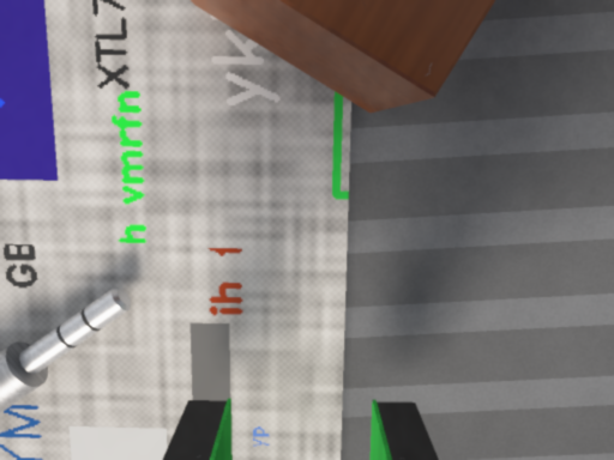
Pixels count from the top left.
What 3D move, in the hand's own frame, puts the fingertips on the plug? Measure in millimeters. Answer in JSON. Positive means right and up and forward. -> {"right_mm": -63, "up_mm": 14, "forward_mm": 9}
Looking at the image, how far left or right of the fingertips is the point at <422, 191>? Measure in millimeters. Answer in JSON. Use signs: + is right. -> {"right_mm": 29}
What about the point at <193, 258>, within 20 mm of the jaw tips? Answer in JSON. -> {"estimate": false}
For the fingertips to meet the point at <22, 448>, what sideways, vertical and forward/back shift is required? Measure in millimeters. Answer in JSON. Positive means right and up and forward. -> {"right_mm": -74, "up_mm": -15, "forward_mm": 19}
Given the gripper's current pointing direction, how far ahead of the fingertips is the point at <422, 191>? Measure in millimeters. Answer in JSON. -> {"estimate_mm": 17}
